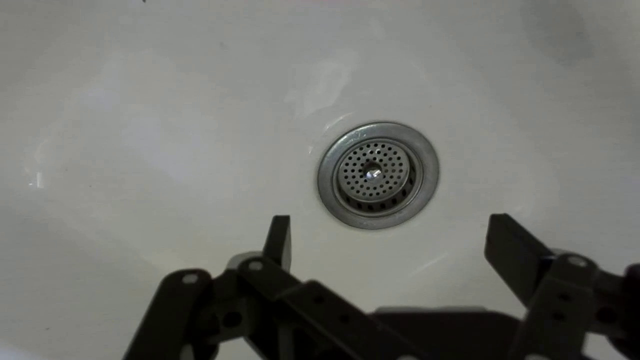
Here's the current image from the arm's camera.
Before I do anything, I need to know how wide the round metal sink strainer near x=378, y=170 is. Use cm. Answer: Probably around 11.2 cm.
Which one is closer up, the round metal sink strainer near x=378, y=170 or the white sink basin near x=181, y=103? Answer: Pretty sure it's the white sink basin.
